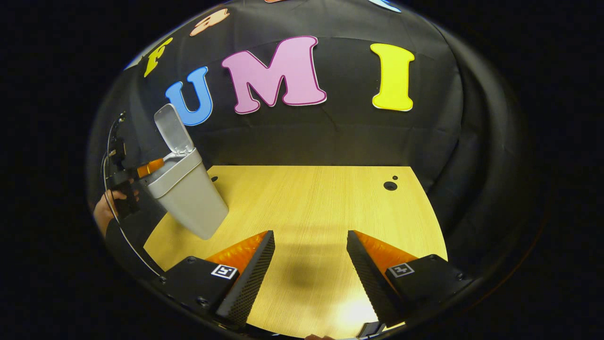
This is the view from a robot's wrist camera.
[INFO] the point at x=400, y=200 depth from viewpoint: 453mm
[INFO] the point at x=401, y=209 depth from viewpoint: 421mm
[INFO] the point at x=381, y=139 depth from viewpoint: 518mm
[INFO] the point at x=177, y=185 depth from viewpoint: 302mm
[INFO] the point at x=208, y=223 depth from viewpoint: 420mm
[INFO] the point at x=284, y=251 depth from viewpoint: 367mm
